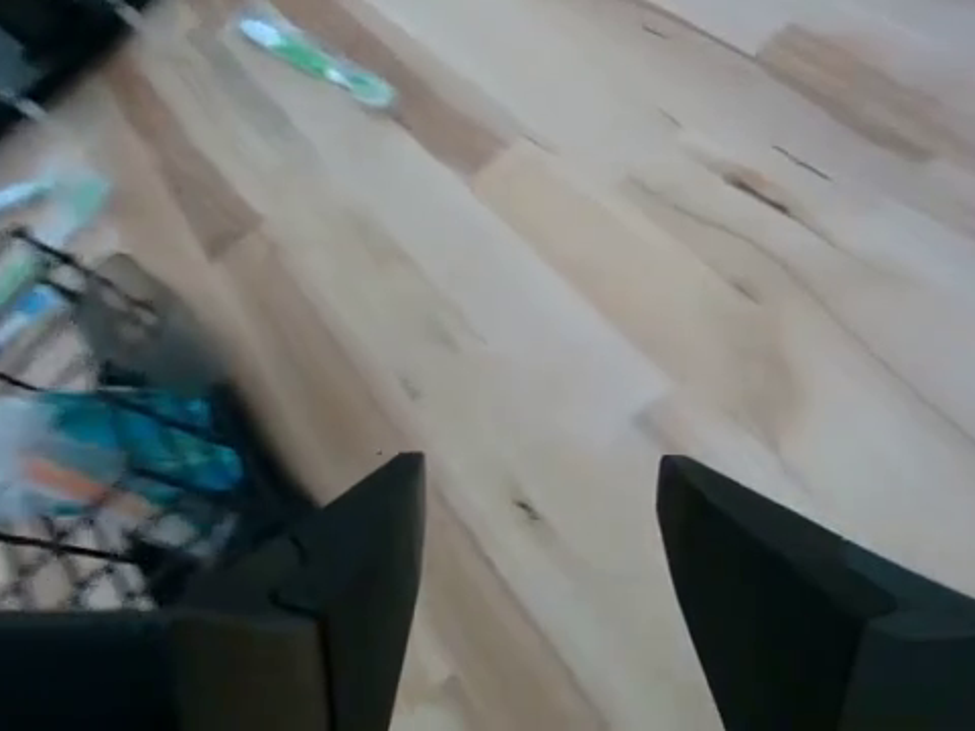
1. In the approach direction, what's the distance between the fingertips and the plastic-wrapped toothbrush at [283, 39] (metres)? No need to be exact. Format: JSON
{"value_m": 0.38}
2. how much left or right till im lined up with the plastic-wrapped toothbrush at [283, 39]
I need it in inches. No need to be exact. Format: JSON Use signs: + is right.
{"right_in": -6}
